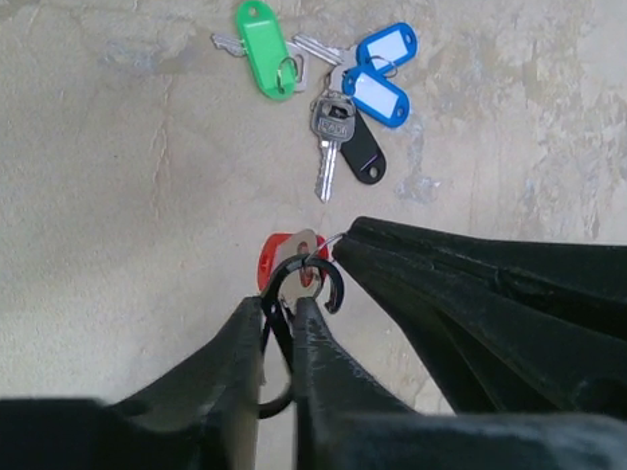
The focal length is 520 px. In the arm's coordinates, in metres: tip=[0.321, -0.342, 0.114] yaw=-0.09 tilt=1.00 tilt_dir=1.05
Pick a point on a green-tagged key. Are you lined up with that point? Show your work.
Green-tagged key: pixel (273, 67)
Spot straight below the gripper: (280, 308)
Gap right in the image: about 0.048 m
Gap up in the image: about 0.103 m
Image right, in the arm's axes = (cos(yaw), sin(yaw)) = (cos(-0.09), sin(-0.09)) = (0.996, -0.090)
Image up, in the arm's axes = (-sin(yaw), cos(yaw)) = (0.090, 0.996)
Move = gap right * image right + gap up * image up = 0.048 * (0.996, -0.090) + 0.103 * (0.090, 0.996) = (0.057, 0.098) m
Target = tip + move = (0.321, -0.342) + (0.057, 0.098) = (0.378, -0.244) m
Distance to move = sqrt(0.057^2 + 0.098^2) = 0.113 m
Lined up (within 0.02 m)? 0.113 >= 0.02, so no
